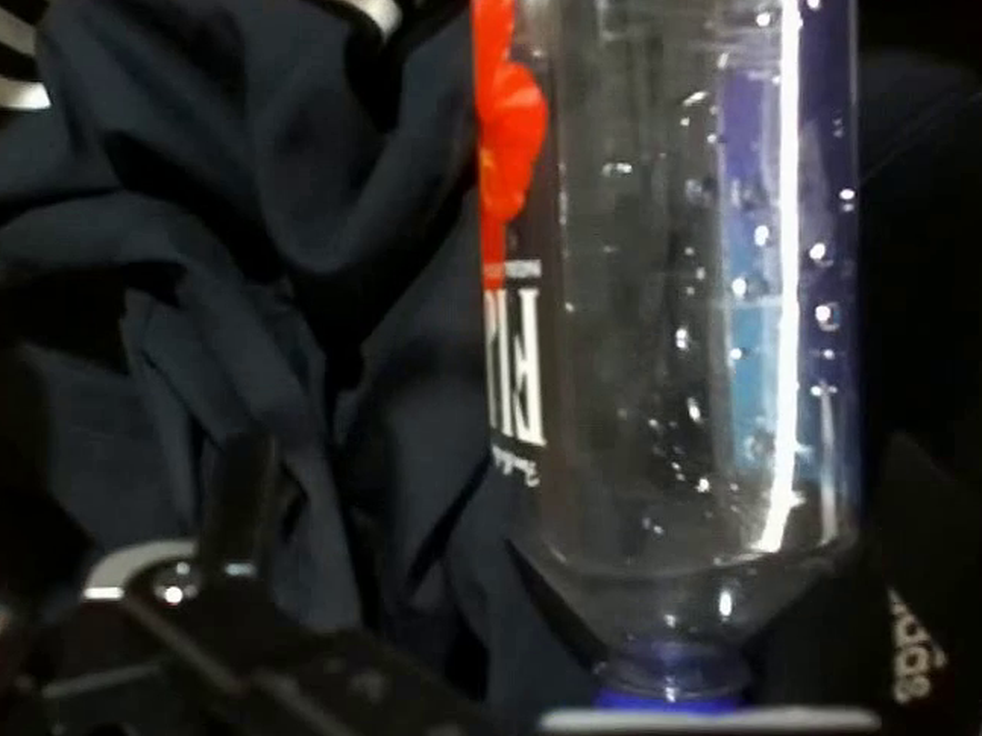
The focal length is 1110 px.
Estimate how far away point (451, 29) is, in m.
0.250
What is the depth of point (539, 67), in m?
0.204
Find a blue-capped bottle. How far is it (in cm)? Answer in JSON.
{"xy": [665, 40], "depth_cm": 19.5}
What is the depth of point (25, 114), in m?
0.297
